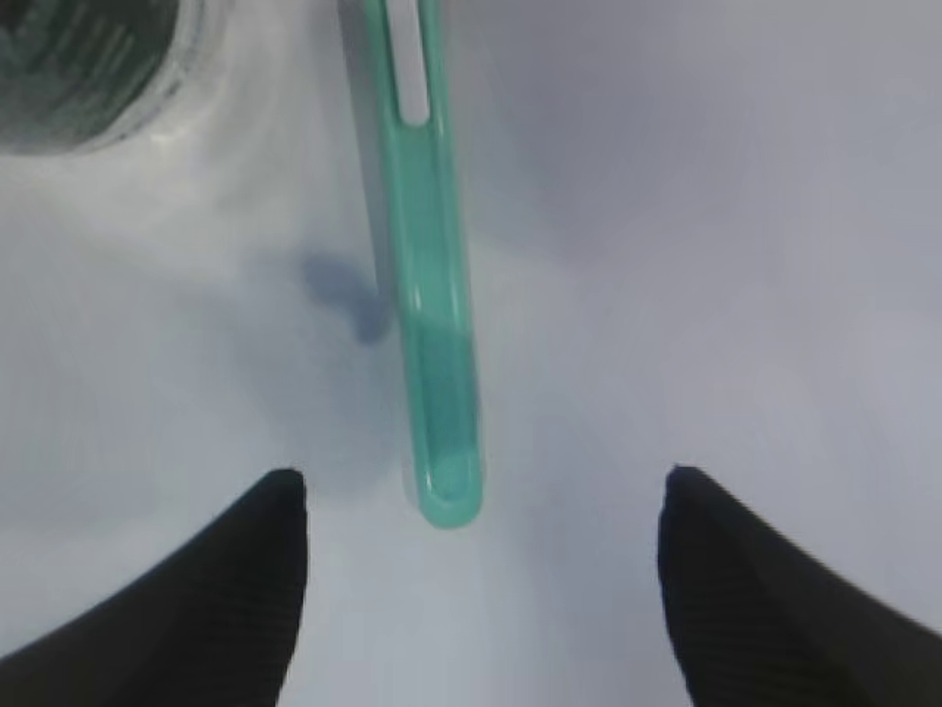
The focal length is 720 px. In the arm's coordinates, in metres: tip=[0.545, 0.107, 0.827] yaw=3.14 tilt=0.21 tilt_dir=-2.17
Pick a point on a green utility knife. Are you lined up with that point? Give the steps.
Green utility knife: at (404, 25)
Where the gripper would land: (460, 444)
Gap right in the image ≈ -0.012 m
Gap up in the image ≈ 0.088 m
Image right, in the arm's axes = (cos(yaw), sin(yaw)) = (cos(3.14), sin(3.14)) = (-1.000, 0.002)
Image up, in the arm's axes = (-sin(yaw), cos(yaw)) = (-0.002, -1.000)
Move = gap right * image right + gap up * image up = -0.012 * (-1.000, 0.002) + 0.088 * (-0.002, -1.000) = (0.012, -0.088) m
Target = tip + move = (0.545, 0.107) + (0.012, -0.088) = (0.557, 0.019) m
Length of the move = sqrt(0.012^2 + (-0.088)^2) = 0.089 m
Lined up (within 0.02 m)? 0.089 >= 0.02, so no
